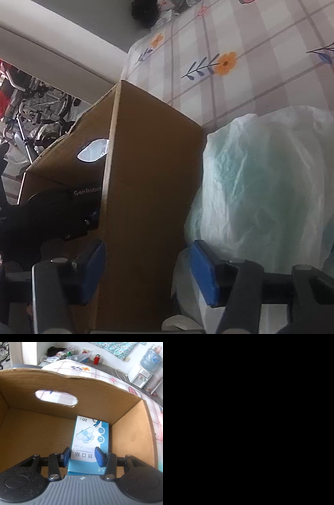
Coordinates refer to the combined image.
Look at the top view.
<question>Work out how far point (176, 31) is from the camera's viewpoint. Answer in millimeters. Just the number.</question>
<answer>520</answer>
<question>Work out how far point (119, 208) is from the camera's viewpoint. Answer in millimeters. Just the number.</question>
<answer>244</answer>
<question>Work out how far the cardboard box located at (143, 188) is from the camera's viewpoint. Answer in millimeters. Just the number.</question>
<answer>267</answer>
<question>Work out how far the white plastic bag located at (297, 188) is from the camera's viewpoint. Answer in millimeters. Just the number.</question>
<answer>136</answer>
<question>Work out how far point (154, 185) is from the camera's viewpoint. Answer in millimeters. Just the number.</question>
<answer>278</answer>
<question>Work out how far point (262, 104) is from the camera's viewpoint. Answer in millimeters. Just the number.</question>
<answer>318</answer>
